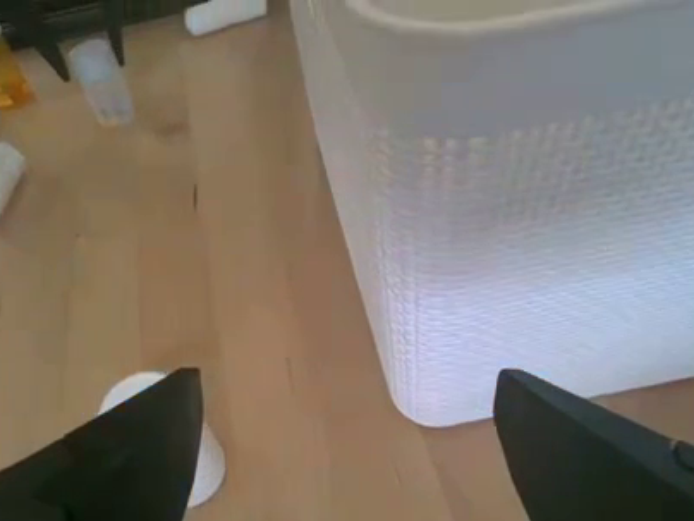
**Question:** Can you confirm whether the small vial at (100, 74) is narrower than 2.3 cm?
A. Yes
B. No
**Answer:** B.

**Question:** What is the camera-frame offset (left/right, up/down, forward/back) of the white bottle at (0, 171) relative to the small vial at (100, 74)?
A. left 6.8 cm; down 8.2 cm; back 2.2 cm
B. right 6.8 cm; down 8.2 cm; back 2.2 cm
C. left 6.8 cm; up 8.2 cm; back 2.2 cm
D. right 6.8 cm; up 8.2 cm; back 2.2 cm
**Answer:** A.

